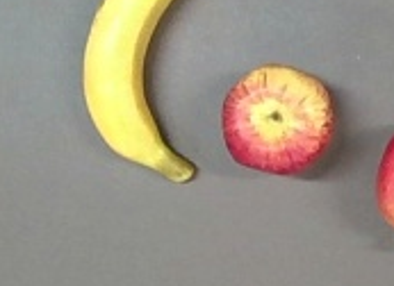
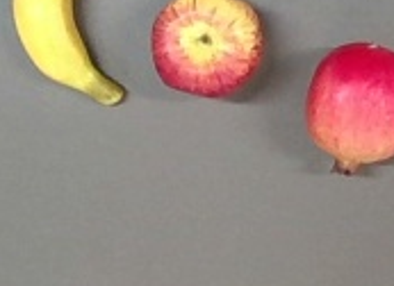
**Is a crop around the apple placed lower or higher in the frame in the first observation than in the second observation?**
lower

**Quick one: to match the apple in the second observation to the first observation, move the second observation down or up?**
down

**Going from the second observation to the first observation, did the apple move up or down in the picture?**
down

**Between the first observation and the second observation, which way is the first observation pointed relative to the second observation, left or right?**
left

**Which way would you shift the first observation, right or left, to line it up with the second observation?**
left

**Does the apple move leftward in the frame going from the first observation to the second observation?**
yes

